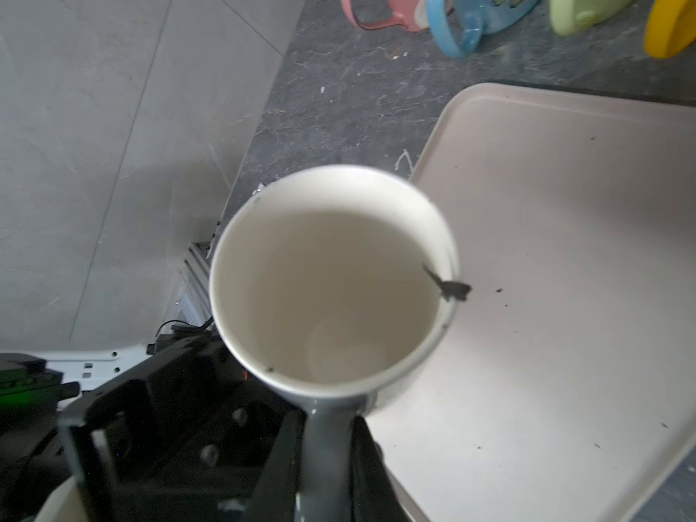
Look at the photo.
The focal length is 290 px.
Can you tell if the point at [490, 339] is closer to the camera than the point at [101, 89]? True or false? True
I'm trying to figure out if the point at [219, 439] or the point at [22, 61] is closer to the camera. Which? Pretty sure it's the point at [219, 439].
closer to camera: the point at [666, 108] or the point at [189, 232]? The point at [666, 108].
